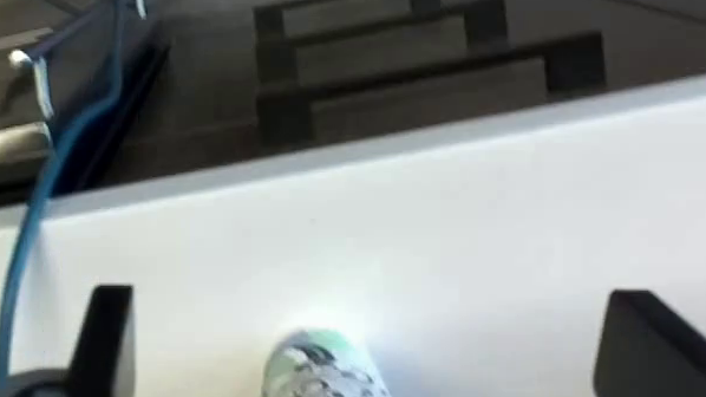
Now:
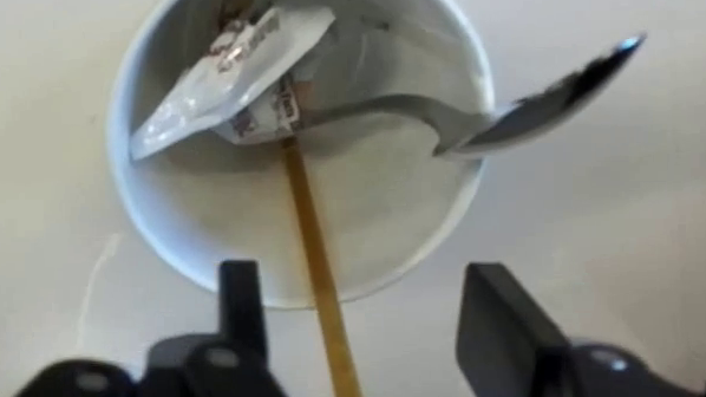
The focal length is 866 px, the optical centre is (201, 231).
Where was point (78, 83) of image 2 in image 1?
[200, 382]
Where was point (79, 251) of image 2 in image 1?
out of view
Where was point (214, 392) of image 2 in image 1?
on the gripper
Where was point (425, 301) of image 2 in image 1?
out of view
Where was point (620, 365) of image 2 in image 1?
on the gripper
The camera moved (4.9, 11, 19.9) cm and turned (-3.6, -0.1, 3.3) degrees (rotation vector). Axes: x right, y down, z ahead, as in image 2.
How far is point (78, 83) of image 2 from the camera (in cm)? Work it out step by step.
Same point in image 1: (200, 382)
Lens distortion: small
Corrected for the turn = (200, 382) rotated by (3.6, 0.1, -3.3) degrees = (209, 326)
Disparity in y = 326 - 83 = 243 px
Pixels from centre = 326 - 231 = 95 px
Depth = (focal length * move down - pixels from centre * move ahead) / disparity = (866 * 11 - 95 * 19.9) / 243 = (9526 - 1890.5) / 243 = 7635.5 / 243 = 31.4 cm
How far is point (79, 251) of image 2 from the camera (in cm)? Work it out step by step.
Same point in image 1: out of view, so can't triangulate
Estimated depth ≈ 34.2 cm
